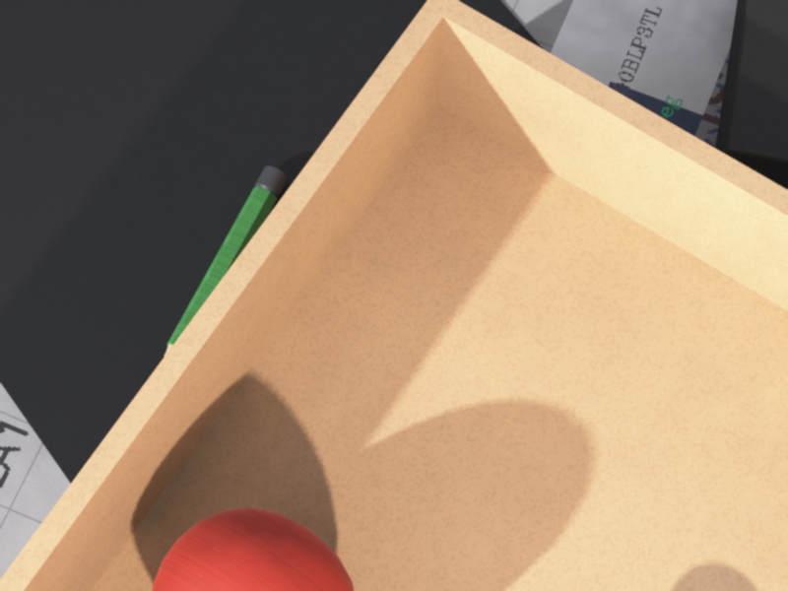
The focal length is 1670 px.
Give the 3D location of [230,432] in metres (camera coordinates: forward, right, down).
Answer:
(0.617, -0.060, 0.051)

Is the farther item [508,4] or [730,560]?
[508,4]

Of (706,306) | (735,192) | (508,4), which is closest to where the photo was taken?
(735,192)

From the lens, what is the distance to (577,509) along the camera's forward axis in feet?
1.99

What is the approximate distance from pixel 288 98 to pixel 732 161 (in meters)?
0.19

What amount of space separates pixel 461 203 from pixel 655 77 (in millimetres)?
97

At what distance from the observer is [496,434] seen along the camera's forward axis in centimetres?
61.5

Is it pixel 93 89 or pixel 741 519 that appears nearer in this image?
pixel 741 519

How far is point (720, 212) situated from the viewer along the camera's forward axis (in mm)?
594

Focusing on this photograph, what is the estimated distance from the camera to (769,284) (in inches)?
24.40

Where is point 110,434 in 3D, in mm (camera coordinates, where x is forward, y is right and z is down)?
(543, -92, 45)

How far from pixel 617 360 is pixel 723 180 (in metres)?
0.09

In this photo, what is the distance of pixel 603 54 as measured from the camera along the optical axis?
0.67 m

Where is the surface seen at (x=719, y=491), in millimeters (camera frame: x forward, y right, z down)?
(608, 119, 71)

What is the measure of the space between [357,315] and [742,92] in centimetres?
16.7

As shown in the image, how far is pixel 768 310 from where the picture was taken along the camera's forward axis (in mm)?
630

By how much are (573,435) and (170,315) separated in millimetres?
159

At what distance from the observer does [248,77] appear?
2.193 feet

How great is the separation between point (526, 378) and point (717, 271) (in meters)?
0.09

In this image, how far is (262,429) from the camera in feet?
2.02

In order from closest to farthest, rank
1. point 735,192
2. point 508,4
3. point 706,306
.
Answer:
1. point 735,192
2. point 706,306
3. point 508,4

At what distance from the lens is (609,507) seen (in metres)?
0.61
